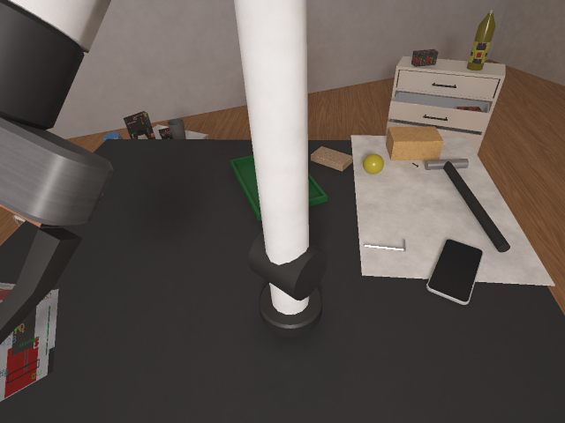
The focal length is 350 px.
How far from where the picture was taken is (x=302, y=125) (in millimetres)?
384

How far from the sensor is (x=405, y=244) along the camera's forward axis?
753mm

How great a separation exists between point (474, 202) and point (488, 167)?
6.475 ft

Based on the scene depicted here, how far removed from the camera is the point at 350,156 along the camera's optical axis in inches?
39.64

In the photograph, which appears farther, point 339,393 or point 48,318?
point 339,393

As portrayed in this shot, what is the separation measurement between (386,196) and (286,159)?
1.818ft

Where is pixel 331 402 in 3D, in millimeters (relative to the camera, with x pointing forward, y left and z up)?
(520, -73, -286)

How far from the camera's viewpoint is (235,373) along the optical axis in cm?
56.1

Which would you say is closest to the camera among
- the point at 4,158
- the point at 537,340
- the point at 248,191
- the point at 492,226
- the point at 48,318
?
the point at 4,158

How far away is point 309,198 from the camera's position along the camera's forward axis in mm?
895

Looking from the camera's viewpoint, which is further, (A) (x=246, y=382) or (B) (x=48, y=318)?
(A) (x=246, y=382)

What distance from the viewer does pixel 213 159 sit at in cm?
107.6

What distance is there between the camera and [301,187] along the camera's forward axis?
43.6cm

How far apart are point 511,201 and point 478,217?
1722 millimetres

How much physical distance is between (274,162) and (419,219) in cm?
53.6

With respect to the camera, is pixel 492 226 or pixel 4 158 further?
pixel 492 226

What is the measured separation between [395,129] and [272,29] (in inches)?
31.77

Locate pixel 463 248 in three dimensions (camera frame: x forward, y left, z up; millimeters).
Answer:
(730, -379, -77)

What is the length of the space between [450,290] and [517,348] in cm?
13.2

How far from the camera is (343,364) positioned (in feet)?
1.847

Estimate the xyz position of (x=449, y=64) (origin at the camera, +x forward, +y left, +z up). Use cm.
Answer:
(216.7, -104.3, 91.6)

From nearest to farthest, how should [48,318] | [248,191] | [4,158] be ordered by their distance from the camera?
[4,158] < [48,318] < [248,191]

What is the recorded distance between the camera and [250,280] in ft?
2.309
